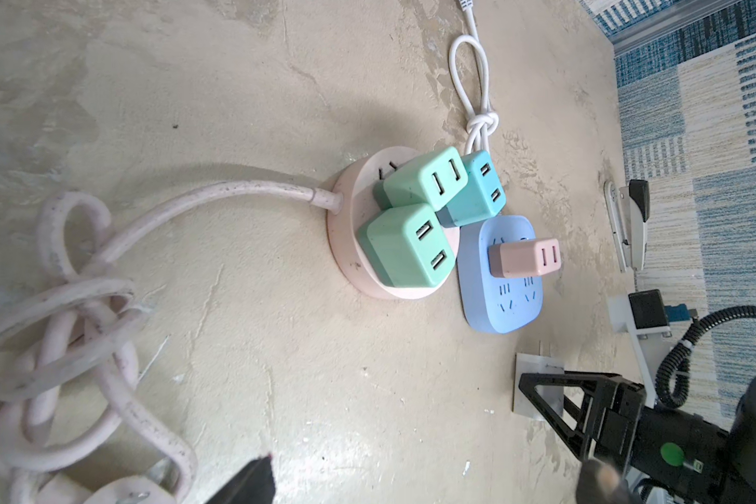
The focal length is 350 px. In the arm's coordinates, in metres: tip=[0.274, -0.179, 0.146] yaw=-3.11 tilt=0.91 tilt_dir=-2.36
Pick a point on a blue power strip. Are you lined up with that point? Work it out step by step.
Blue power strip: pixel (502, 303)
Going straight down, the gripper lands at: (252, 359)
Offset right in the image ~ 0.199 m
Offset up in the image ~ 0.020 m
Image right, in the arm's axes = (cos(yaw), sin(yaw)) = (cos(-3.11), sin(-3.11)) = (-1.000, -0.032)
Image up, in the arm's axes = (-sin(yaw), cos(yaw)) = (0.032, -1.000)
Move = offset right * image right + offset up * image up = 0.199 * (-1.000, -0.032) + 0.020 * (0.032, -1.000) = (-0.198, -0.026) m
Target = tip + move = (0.274, -0.179) + (-0.198, -0.026) = (0.076, -0.205) m
Distance to move = sqrt((-0.198)**2 + (-0.026)**2) = 0.200 m
Lined up (within 0.02 m)? 0.200 >= 0.02, so no
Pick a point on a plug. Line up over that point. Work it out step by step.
Plug: pixel (402, 241)
Going straight down, the gripper lands at: (252, 359)
Offset right in the image ~ 0.049 m
Offset up in the image ~ 0.059 m
Image right, in the arm's axes = (cos(yaw), sin(yaw)) = (cos(-3.11), sin(-3.11)) = (-1.000, -0.032)
Image up, in the arm's axes = (-sin(yaw), cos(yaw)) = (0.032, -1.000)
Move = offset right * image right + offset up * image up = 0.049 * (-1.000, -0.032) + 0.059 * (0.032, -1.000) = (-0.047, -0.061) m
Target = tip + move = (0.274, -0.179) + (-0.047, -0.061) = (0.227, -0.240) m
Distance to move = sqrt((-0.047)**2 + (-0.061)**2) = 0.077 m
Lined up already (within 0.02 m)? 0.077 >= 0.02, so no
